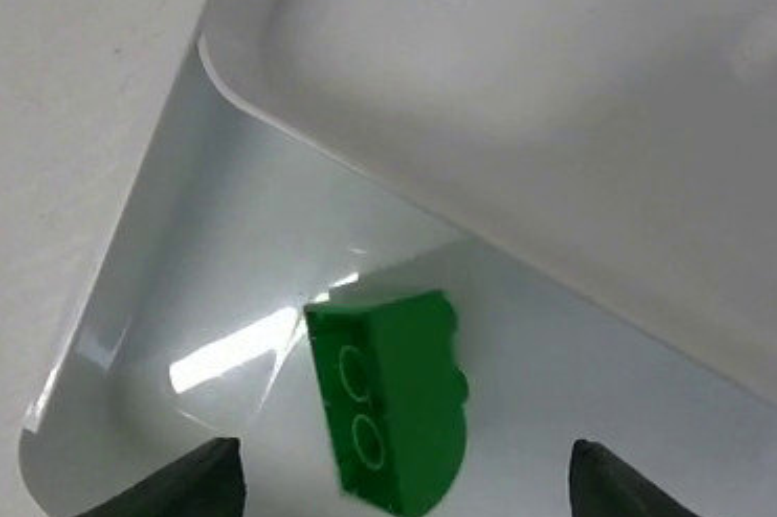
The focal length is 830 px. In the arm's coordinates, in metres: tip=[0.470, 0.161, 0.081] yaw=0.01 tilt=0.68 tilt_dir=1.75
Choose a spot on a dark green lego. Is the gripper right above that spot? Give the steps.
Dark green lego: pixel (390, 381)
Spot straight below the gripper: (434, 402)
Gap right in the image ≈ -0.009 m
Gap up in the image ≈ 0.006 m
Image right, in the arm's axes = (cos(yaw), sin(yaw)) = (cos(0.01), sin(0.01)) = (1.000, 0.010)
Image up, in the arm's axes = (-sin(yaw), cos(yaw)) = (-0.010, 1.000)
Move = gap right × image right + gap up × image up = -0.009 × (1.000, 0.010) + 0.006 × (-0.010, 1.000) = (-0.009, 0.006) m
New position = tip + move = (0.470, 0.161) + (-0.009, 0.006) = (0.461, 0.167) m
Distance to move = √((-0.009)² + 0.006²) = 0.011 m
Lined up (within 0.02 m)? 0.011 < 0.02, so yes
